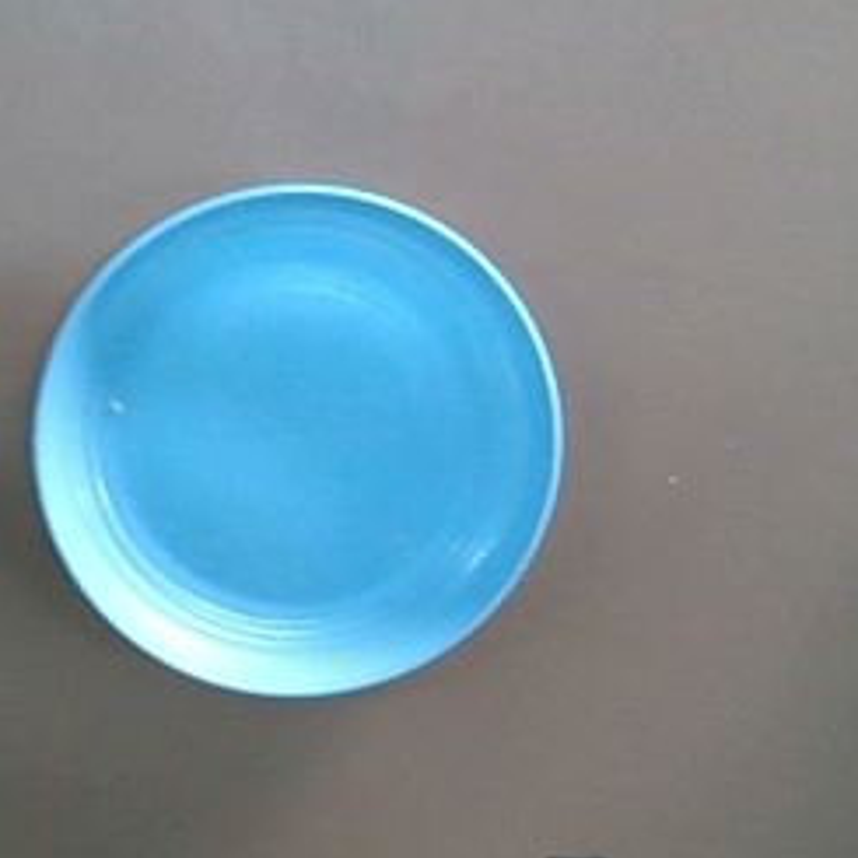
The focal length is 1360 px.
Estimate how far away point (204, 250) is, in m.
0.51
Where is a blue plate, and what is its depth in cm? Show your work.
Position in the image: (302, 404)
Endpoints: (36, 441), (562, 441)
Size in the image = 562 − 36 = 526 px
Real size ≈ 19.8 cm
Distance = focal length × real size / size in the image = 1360 × 19.8 / 526 = 51.2 cm
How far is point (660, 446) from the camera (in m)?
0.54
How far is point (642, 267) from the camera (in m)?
0.53
